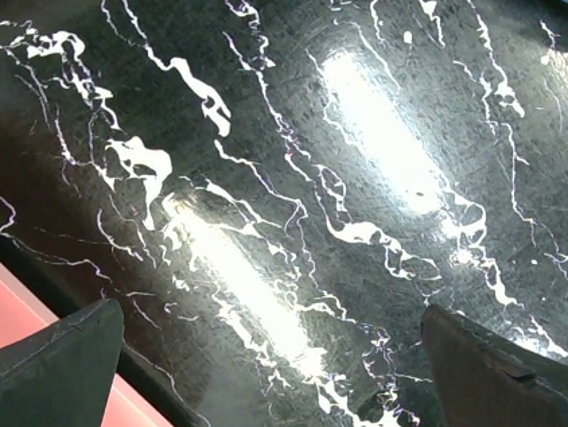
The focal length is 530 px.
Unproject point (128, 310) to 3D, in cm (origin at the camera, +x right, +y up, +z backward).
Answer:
(-10.1, -6.3, -33.6)

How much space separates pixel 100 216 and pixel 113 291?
0.05 m

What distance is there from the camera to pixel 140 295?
335 mm

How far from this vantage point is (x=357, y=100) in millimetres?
325

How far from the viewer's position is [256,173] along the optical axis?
327 mm

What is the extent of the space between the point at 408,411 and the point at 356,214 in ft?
0.51

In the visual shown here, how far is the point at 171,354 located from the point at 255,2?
22.6 centimetres

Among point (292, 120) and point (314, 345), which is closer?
point (292, 120)

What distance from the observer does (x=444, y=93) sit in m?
0.33

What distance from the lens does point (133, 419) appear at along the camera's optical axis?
331 mm

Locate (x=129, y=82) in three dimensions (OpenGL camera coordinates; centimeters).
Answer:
(-8.9, 7.5, -30.7)

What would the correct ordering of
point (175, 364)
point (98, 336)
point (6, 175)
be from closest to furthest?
point (98, 336)
point (6, 175)
point (175, 364)

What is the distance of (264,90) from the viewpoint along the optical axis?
0.32 metres

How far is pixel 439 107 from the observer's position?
0.33 m

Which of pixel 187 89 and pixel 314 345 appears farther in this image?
pixel 314 345

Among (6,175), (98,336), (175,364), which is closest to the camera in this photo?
(98,336)

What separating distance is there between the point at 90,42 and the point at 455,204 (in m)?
0.24

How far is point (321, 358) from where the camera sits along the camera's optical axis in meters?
0.36

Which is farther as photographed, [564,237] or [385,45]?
[564,237]

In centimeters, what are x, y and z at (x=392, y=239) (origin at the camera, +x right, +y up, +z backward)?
(7.1, -1.7, -34.7)

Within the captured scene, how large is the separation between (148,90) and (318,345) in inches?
7.77

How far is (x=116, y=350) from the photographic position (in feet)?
0.47

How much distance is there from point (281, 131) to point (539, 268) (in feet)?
0.67
